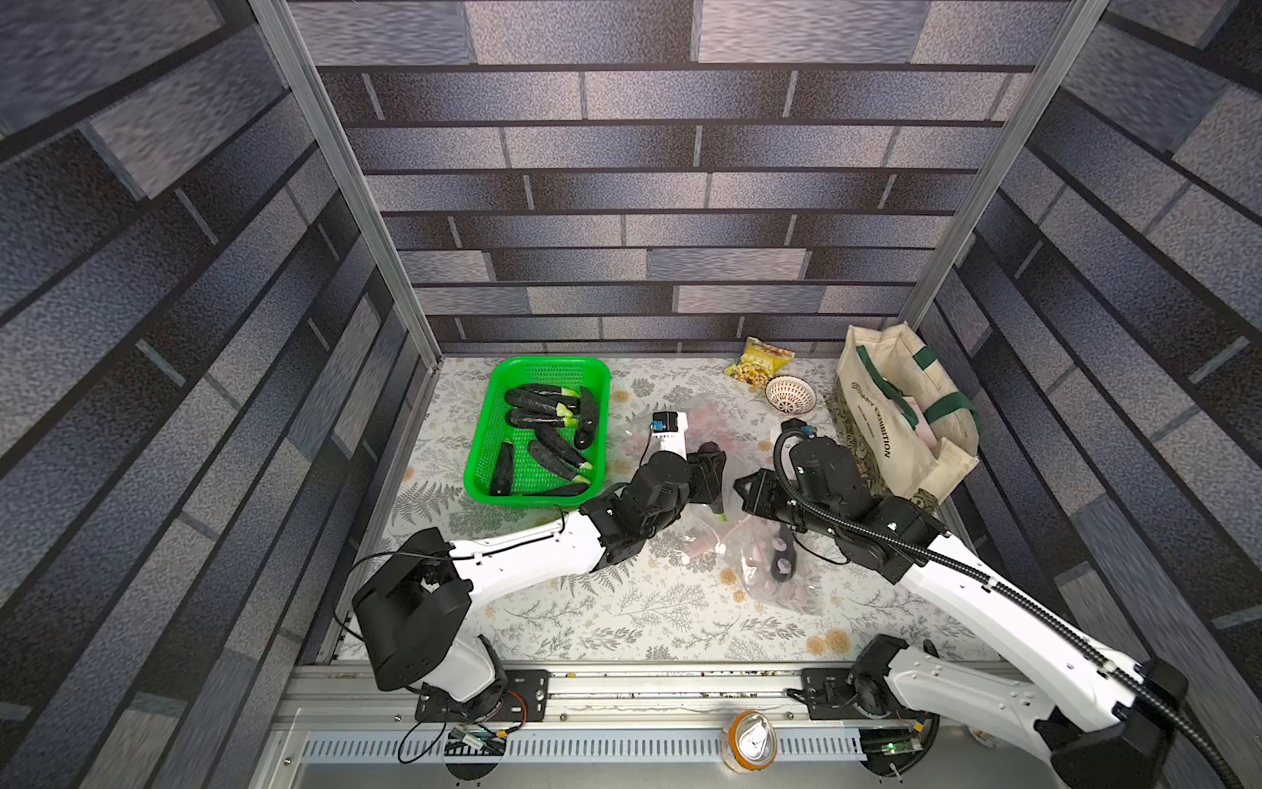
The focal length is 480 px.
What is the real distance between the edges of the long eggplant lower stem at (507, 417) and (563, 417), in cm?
12.4
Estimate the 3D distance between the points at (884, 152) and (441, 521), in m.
1.107
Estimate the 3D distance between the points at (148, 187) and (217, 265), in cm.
11.1
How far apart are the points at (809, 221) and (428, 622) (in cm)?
98.0
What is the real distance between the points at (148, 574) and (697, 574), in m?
0.760
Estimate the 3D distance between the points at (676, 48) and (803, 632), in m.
0.995
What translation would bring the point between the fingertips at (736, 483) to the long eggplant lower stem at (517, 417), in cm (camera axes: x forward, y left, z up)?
30.2, 42.3, 9.5
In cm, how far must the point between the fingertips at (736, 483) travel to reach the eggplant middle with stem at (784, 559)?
20.0
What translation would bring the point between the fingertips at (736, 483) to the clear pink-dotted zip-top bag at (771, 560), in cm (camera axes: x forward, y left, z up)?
9.3, -8.1, -15.3
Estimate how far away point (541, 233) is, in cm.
101.4
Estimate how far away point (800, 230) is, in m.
1.016
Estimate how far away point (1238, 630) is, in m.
0.539
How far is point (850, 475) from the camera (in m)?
0.546
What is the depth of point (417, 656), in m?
0.432
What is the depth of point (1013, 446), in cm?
85.9
